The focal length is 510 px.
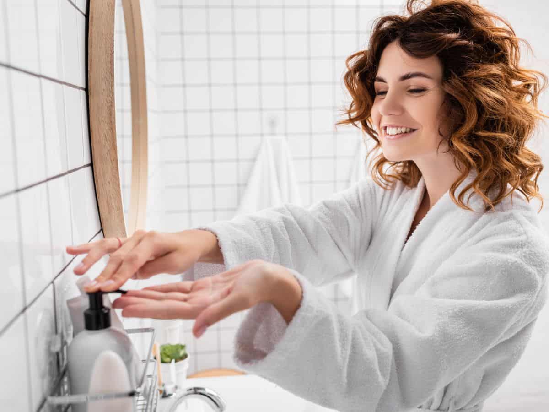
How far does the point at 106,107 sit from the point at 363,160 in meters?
1.57

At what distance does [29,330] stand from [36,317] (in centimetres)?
3

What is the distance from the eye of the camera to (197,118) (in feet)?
7.16

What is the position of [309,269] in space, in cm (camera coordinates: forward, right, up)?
(114, 8, -14)

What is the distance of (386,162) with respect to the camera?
1.30 m

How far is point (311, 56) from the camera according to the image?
221 centimetres

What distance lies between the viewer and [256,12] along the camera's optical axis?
215 cm

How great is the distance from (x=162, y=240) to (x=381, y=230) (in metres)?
0.63

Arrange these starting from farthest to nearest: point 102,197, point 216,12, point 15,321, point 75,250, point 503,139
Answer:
1. point 216,12
2. point 503,139
3. point 102,197
4. point 75,250
5. point 15,321

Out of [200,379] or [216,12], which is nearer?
[200,379]

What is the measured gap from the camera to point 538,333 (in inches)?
77.8

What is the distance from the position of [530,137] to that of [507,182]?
0.17 metres

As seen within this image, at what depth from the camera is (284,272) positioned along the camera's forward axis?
0.62m

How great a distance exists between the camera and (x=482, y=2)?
6.61 ft

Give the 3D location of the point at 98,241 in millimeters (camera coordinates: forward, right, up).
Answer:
(644, -221, -44)

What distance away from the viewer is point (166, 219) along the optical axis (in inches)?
86.9

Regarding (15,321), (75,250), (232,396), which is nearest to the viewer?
(15,321)

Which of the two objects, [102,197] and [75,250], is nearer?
[75,250]

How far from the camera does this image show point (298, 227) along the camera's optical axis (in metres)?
1.08

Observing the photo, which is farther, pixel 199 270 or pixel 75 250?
pixel 199 270

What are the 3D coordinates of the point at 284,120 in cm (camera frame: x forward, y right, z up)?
(223, 4, 37)

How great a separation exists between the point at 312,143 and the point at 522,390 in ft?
4.26

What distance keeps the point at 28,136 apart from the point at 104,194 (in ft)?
1.02
